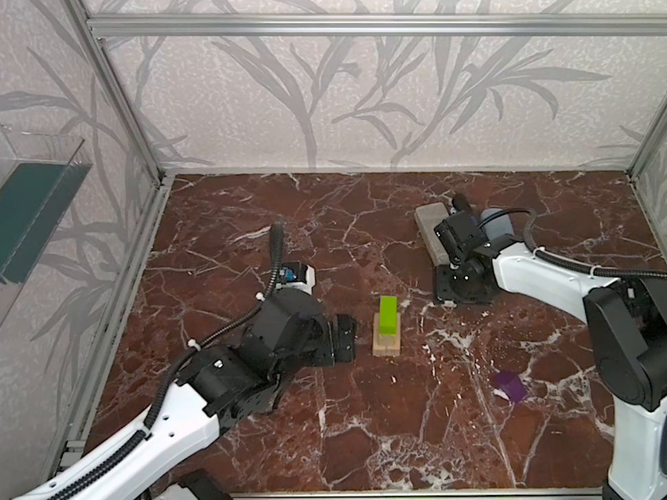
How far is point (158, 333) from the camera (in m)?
0.970
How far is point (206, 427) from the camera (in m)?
0.504
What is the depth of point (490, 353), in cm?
93.8
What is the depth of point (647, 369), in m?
0.521
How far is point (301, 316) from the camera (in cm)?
58.1
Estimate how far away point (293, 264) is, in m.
0.699
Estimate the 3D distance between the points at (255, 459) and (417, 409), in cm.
28.0
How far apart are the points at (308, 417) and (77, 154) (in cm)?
56.1
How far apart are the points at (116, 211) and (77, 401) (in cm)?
40.2
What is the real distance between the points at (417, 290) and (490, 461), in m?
0.339
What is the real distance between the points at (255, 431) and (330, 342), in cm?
29.0
